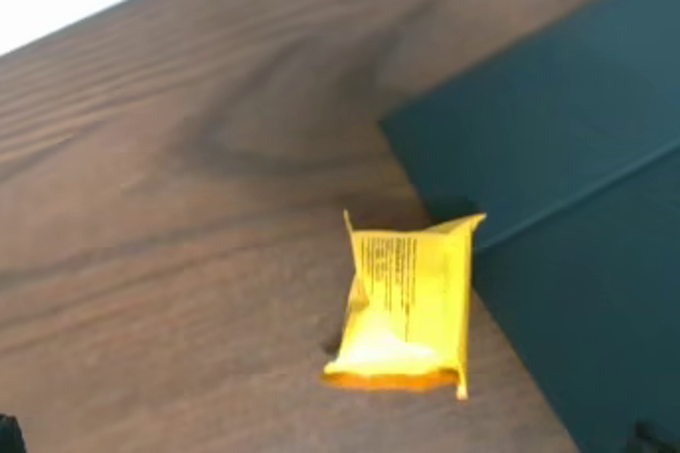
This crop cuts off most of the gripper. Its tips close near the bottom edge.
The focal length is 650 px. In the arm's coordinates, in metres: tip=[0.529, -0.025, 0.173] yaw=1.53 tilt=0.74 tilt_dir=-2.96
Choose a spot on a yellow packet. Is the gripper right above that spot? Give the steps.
Yellow packet: at (404, 335)
Going straight down, the gripper lands at: (394, 418)
Offset right in the image ≈ 0.006 m
Offset up in the image ≈ 0.031 m
Image right, in the arm's axes = (cos(yaw), sin(yaw)) = (cos(1.53), sin(1.53)) = (0.041, 0.999)
Image up, in the arm's axes = (-sin(yaw), cos(yaw)) = (-0.999, 0.041)
Move = offset right × image right + offset up × image up = 0.006 × (0.041, 0.999) + 0.031 × (-0.999, 0.041) = (-0.031, 0.007) m
New position = tip + move = (0.529, -0.025) + (-0.031, 0.007) = (0.498, -0.018) m
Length of the move = √((-0.031)² + 0.007²) = 0.032 m
Lined up (within 0.02 m)? 0.032 ≥ 0.02, so no
